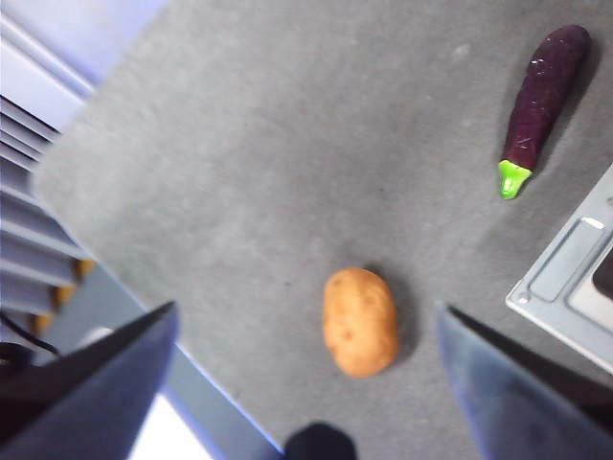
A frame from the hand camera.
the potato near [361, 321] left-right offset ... 0.038 metres to the right
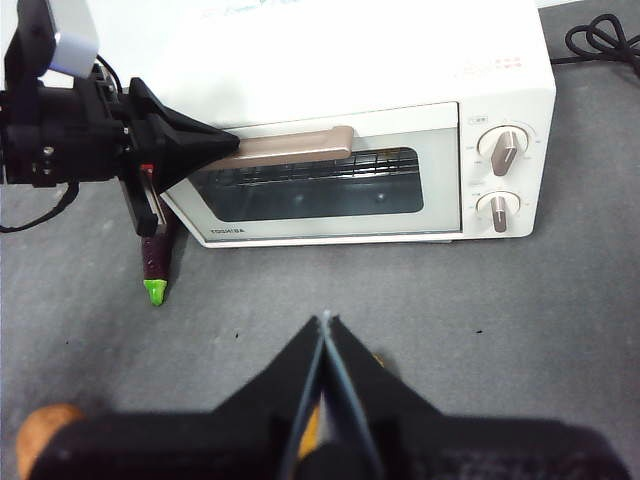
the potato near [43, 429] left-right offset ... 0.258 metres to the left
